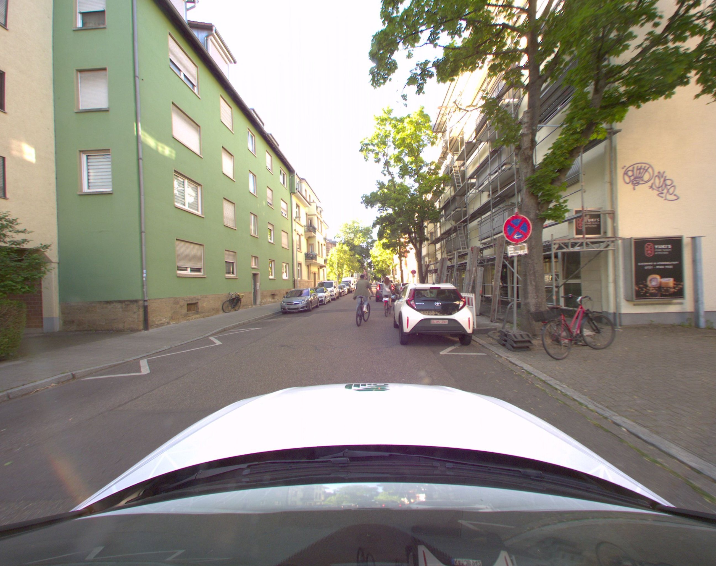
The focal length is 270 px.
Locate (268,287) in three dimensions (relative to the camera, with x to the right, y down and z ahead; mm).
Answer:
(-7506, 459, 21251)

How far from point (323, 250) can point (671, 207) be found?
1396 inches

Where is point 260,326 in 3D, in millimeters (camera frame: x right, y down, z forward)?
(-4214, 1810, 10979)

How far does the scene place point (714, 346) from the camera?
4.86m

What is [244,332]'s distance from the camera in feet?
31.2

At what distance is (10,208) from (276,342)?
9619 millimetres

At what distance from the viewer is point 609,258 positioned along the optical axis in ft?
23.8

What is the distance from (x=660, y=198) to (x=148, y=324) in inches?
648

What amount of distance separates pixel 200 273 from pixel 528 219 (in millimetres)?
13807

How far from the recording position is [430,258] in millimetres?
31154

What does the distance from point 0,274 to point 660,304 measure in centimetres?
1586

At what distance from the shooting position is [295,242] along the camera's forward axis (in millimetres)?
29103

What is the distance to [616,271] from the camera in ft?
23.7

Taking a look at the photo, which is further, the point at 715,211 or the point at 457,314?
the point at 715,211

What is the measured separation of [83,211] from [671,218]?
60.9 feet

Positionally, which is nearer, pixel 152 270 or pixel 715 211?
pixel 715 211

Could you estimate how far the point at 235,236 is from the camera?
54.1 feet

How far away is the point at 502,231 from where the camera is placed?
18.8ft

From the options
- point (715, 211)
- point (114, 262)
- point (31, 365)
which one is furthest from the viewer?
point (114, 262)

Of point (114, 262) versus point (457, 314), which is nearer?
point (457, 314)

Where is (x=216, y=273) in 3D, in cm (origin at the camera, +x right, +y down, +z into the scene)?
(-785, -43, 1439)

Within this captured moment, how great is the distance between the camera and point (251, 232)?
19.7 meters

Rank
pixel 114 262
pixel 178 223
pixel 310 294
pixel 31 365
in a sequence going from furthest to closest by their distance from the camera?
pixel 310 294, pixel 178 223, pixel 114 262, pixel 31 365
